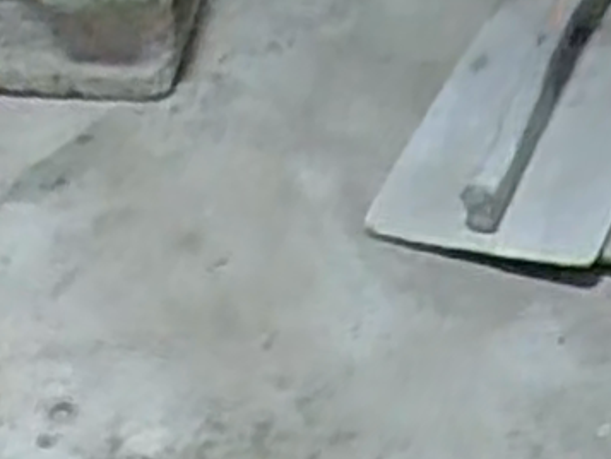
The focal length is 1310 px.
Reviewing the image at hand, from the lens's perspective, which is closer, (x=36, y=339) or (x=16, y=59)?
(x=36, y=339)

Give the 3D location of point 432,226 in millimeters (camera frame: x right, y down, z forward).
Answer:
(79, -2, 822)

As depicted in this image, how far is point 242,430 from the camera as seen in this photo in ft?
2.380

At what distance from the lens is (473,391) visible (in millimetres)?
735

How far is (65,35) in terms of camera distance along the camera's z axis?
94.1 cm

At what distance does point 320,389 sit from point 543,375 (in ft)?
0.419

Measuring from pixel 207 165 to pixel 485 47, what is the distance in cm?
23.0

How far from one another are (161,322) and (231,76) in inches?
9.87

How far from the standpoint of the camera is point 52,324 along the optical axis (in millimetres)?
797

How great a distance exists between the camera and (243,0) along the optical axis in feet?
3.461

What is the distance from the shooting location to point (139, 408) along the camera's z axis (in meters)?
0.742

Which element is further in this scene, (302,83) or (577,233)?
(302,83)

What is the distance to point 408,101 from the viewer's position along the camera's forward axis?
0.988 meters

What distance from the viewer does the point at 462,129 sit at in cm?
88.4

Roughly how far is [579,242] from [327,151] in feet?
0.660

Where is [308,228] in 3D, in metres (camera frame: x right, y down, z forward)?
(0.002, -0.001, 0.861)

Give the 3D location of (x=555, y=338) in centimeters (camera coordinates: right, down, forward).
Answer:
(14.6, 6.4, 76.8)

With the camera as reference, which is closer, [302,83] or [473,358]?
[473,358]

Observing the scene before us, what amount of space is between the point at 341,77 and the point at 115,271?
268mm

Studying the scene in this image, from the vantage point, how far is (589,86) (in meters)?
0.934

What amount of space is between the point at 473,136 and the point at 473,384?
20.0 cm
